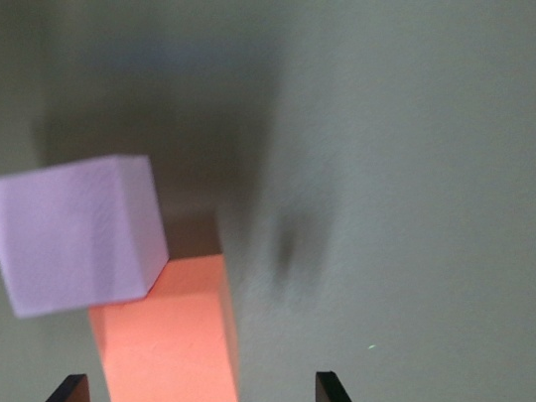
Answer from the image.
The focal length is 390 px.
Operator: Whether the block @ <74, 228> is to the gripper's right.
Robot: nope
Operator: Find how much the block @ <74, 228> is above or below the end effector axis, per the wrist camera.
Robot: 65 millimeters up
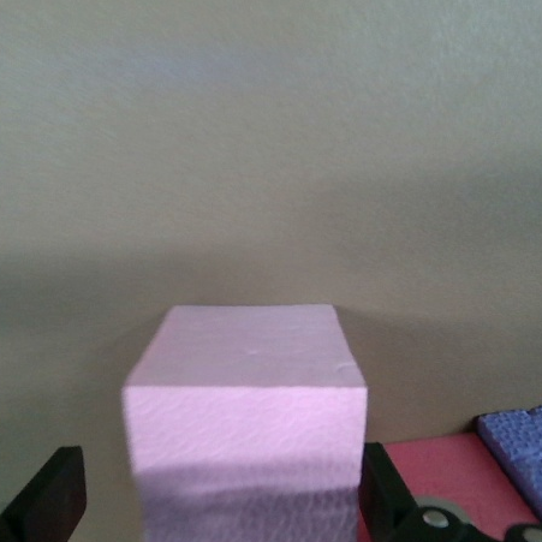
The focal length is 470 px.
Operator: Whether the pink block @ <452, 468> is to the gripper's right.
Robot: yep
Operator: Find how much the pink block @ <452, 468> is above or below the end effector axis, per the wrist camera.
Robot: 10 millimeters down
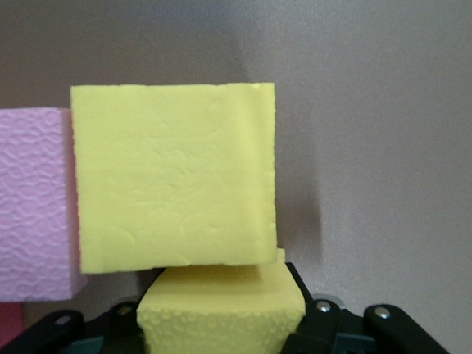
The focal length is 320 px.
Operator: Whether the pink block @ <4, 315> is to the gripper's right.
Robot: nope
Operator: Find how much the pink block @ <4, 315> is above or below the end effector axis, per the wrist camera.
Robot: 13 millimeters down
